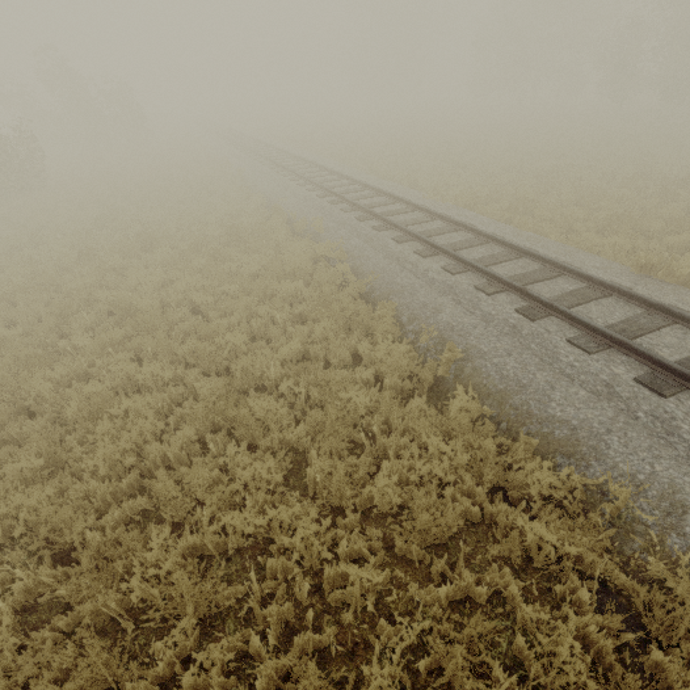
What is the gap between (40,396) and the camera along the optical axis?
7.38 metres

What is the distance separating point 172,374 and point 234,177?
50.8 ft

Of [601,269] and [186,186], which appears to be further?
[186,186]

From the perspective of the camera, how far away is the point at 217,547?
485 cm

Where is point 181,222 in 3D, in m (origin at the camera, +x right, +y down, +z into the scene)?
(-5.96, -4.47, 15.73)

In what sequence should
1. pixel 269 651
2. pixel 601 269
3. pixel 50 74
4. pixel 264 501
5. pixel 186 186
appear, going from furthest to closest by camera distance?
1. pixel 50 74
2. pixel 186 186
3. pixel 601 269
4. pixel 264 501
5. pixel 269 651

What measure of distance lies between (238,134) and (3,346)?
3291 centimetres

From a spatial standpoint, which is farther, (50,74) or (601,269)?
(50,74)

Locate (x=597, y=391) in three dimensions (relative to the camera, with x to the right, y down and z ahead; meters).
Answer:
(3.66, 0.68, 5.97)

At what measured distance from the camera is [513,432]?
19.1 feet

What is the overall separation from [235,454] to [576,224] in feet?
38.8

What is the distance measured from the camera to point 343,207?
576 inches

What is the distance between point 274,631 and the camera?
3992mm

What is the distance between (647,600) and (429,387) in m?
4.02

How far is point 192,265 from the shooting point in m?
11.8

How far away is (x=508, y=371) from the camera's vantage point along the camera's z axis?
659 centimetres

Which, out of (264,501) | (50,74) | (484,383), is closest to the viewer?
(264,501)

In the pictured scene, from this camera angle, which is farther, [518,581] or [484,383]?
[484,383]

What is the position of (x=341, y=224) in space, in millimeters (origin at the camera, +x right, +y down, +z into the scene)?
(-87, -3811, 13572)

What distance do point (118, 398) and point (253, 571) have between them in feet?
12.0

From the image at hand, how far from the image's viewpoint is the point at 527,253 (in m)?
9.86
